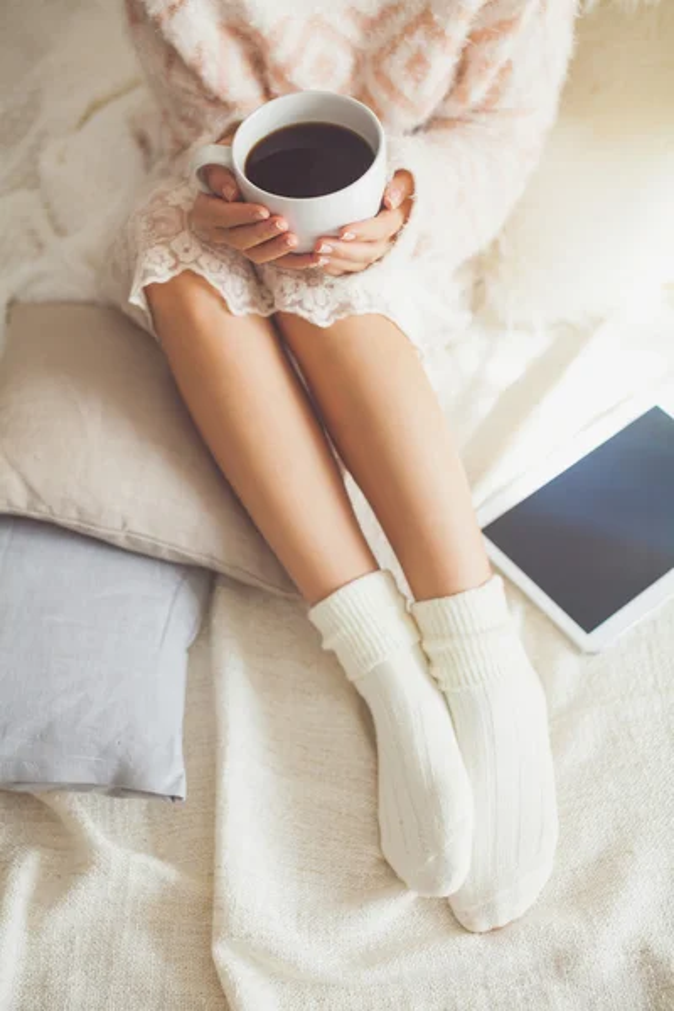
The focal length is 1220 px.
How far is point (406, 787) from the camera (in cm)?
102.4
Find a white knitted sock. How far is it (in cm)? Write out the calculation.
Location: (494, 752)
Edge pixels: (474, 590), (518, 914)
Apparent span = √((518 - 474)² + (914 - 590)²) = 327 px
True span ≈ 27.8 cm
Distance from the camera = focal length × true span / apparent span = 1220 × 27.8 / 327 = 103.7 cm
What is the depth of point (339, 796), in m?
1.065
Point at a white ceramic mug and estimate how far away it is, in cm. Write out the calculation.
Location: (307, 208)
Edge pixels: (197, 149), (385, 182)
Apparent span = √((385 - 197)² + (182 - 149)²) = 191 px
True span ≈ 14.6 cm
Distance from the camera = focal length × true span / apparent span = 1220 × 14.6 / 191 = 93.3 cm
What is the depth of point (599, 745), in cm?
106.7
